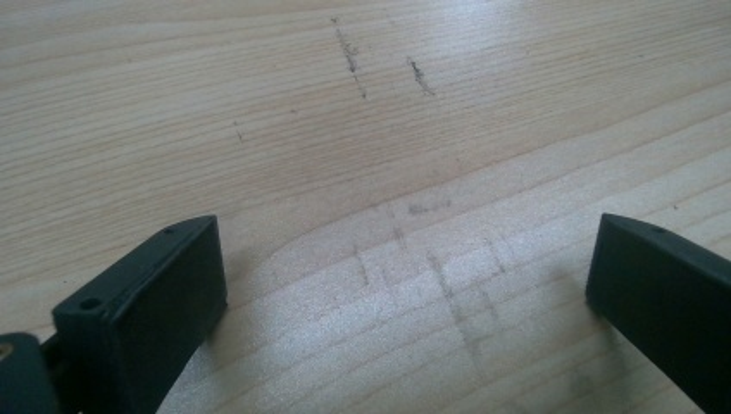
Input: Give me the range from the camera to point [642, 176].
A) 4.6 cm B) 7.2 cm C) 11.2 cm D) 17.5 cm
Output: C
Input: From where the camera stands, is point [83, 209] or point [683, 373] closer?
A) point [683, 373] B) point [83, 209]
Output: A
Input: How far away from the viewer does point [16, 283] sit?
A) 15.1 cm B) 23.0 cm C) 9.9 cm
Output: C
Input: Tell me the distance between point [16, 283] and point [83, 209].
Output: 2.4 cm
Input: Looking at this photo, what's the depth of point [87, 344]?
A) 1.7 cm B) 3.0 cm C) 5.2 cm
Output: C
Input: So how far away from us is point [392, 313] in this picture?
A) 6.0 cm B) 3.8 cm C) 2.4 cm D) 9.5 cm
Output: D
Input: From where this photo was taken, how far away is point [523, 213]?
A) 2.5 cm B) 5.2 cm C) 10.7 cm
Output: C
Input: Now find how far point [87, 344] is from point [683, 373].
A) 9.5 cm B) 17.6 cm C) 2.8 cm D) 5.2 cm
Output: A
